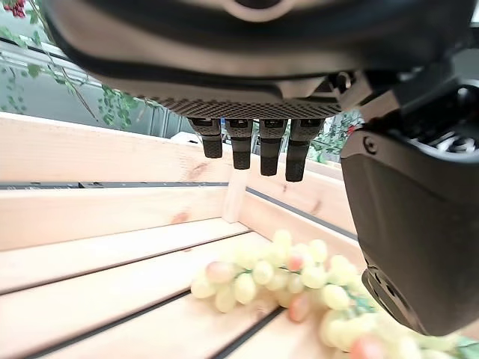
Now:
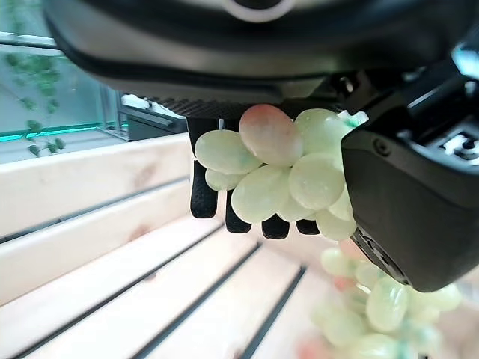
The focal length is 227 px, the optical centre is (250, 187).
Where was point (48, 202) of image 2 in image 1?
[131, 167]
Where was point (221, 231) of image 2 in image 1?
[248, 230]
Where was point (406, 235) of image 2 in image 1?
on the gripper
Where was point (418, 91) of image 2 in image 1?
on the gripper
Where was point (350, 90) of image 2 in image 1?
on the gripper
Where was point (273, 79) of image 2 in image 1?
on the gripper
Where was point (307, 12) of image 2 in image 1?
on the gripper
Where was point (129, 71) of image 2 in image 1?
on the gripper
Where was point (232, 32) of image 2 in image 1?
on the gripper
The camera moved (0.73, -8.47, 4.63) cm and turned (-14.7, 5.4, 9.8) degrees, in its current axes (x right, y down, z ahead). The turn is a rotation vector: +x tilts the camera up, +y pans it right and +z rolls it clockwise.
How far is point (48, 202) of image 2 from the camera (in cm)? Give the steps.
Same point in image 1: (131, 167)
Lens distortion: small
Corrected for the turn = (131, 167) rotated by (14.7, -5.4, -9.8) degrees = (88, 128)
Parallax in y = 128 - 202 = -74 px
Pixels from centre = 128 - 187 = -59 px
Depth = (focal length * move down - pixels from centre * move ahead) / parallax = (227 * (-8.47) - (-59) * 4.63) / (-74) = (-1922.69 - (-273.17)) / (-74) = -1649.52 / (-74) = 22.3 cm
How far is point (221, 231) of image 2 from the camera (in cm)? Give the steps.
Same point in image 1: (248, 230)
Lens distortion: small
Corrected for the turn = (248, 230) rotated by (14.7, -5.4, -9.8) degrees = (229, 173)
Parallax in y = 173 - 231 = -58 px
Pixels from centre = 173 - 187 = -14 px
Depth = (focal length * move down - pixels from centre * move ahead) / parallax = (227 * (-8.47) - (-14) * 4.63) / (-58) = (-1922.69 - (-64.82)) / (-58) = -1857.87 / (-58) = 32.0 cm
